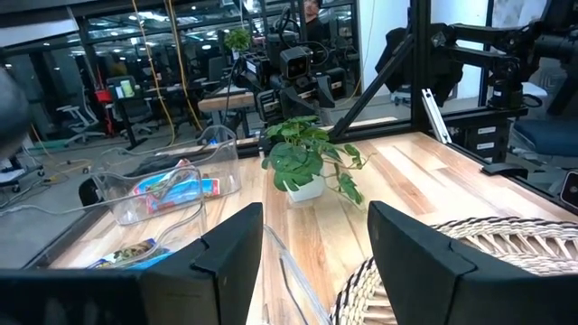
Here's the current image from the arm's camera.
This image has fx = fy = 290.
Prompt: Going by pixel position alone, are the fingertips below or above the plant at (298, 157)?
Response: Below.

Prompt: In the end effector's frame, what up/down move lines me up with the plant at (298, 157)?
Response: Down by 8.6 centimeters.

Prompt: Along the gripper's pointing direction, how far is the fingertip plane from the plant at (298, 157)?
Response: Around 32.6 centimeters.

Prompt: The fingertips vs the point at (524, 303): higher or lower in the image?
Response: Higher.

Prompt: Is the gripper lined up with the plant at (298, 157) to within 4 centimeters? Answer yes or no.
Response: No.

